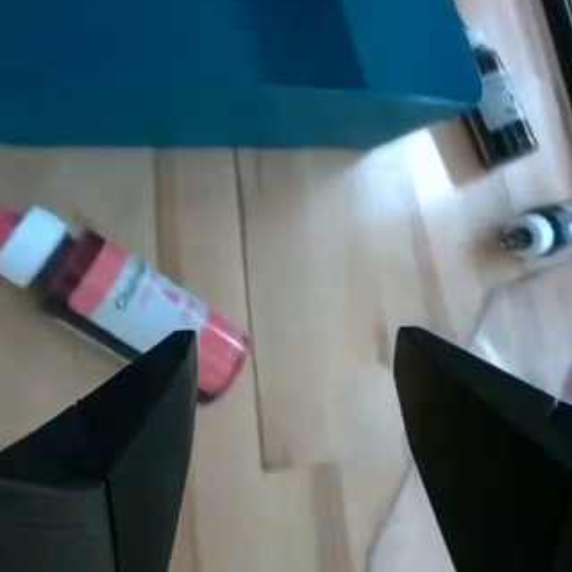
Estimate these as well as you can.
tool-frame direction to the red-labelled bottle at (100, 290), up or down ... Down.
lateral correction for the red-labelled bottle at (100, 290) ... Left.
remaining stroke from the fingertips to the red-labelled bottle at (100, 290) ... 8.7 centimetres.
